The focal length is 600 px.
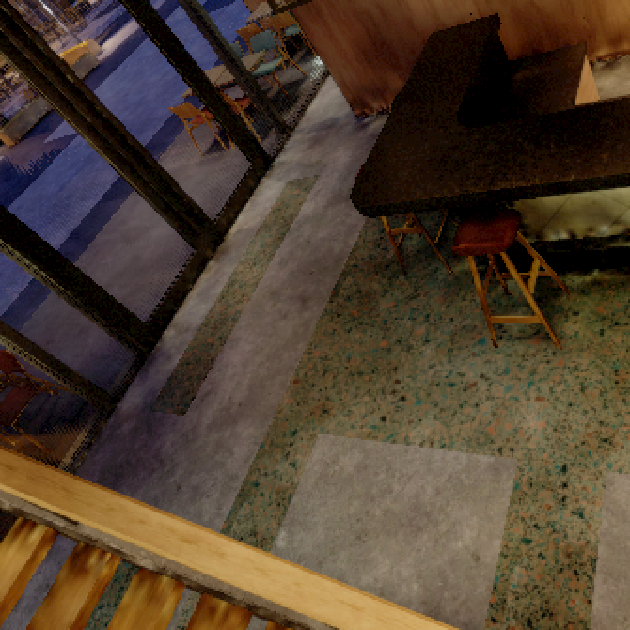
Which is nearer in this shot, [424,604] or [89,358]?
[424,604]

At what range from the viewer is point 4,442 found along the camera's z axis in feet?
22.5

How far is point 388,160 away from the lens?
392 centimetres

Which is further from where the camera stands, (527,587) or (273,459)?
(273,459)

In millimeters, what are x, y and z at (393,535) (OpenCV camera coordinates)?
(491, 1263, 3703)

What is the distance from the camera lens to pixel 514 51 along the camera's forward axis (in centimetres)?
553

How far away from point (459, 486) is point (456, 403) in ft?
1.81

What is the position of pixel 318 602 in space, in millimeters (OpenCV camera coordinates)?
(25, 746, 1721)

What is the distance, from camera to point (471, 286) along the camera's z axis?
14.7 ft

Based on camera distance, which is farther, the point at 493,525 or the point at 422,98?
the point at 422,98

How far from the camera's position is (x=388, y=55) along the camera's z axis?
6.19m

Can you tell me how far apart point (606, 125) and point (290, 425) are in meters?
3.04

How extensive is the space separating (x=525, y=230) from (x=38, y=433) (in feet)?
17.1

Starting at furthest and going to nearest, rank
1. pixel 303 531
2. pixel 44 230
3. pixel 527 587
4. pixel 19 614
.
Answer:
pixel 44 230 > pixel 19 614 > pixel 303 531 > pixel 527 587

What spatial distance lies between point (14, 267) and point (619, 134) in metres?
10.9

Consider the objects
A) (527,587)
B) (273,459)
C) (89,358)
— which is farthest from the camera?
(89,358)

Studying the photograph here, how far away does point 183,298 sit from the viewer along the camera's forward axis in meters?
6.71

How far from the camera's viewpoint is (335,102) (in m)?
7.76

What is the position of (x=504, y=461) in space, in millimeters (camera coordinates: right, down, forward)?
(1128, 839, 3549)

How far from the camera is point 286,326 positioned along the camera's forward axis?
5.45 meters

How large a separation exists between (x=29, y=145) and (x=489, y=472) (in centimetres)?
1726

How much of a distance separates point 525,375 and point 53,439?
15.4 feet

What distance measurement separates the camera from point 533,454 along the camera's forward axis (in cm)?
347
